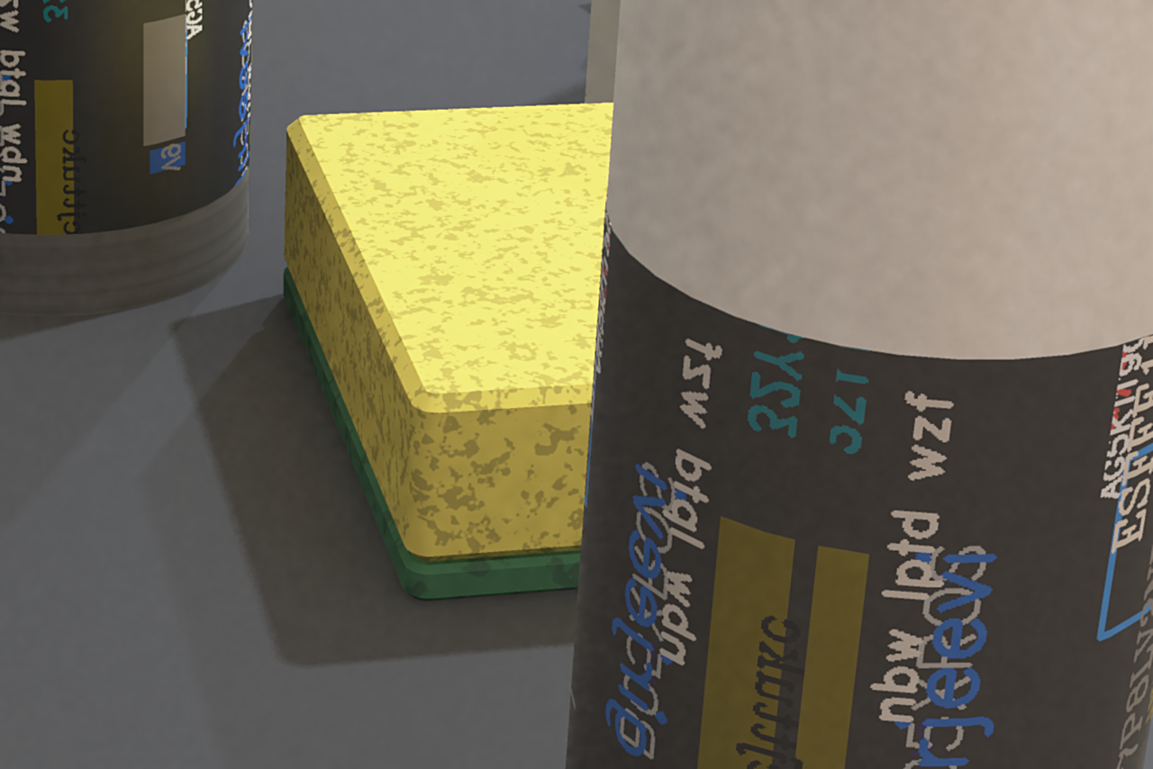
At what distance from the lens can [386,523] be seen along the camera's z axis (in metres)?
0.481

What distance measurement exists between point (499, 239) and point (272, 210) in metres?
0.096

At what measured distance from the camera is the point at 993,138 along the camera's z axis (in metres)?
0.280

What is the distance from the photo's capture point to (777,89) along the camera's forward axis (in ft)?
0.930

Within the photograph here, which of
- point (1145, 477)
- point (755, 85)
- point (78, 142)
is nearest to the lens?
point (755, 85)

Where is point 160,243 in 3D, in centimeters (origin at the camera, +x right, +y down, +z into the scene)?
(-7.0, -2.4, 54.9)

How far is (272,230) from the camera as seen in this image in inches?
22.94

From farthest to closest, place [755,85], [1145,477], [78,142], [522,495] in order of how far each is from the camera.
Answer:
1. [78,142]
2. [522,495]
3. [1145,477]
4. [755,85]

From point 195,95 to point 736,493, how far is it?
0.852 ft

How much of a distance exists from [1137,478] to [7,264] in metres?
0.281

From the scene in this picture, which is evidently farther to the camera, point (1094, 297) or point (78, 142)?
point (78, 142)

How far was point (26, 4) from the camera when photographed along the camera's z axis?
1.710ft

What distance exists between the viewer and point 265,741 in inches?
17.16

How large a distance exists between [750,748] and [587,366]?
0.161m

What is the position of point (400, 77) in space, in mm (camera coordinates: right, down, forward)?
(-35, -61, 652)

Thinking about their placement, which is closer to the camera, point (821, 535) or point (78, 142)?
point (821, 535)

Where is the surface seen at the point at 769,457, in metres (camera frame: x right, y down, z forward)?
(0.018, 0.007, 0.298)

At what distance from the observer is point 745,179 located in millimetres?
289

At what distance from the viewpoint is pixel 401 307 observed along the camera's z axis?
0.481 meters

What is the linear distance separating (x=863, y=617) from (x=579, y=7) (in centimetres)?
40.6

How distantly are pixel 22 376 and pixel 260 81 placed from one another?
0.136 meters

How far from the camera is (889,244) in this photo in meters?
0.285
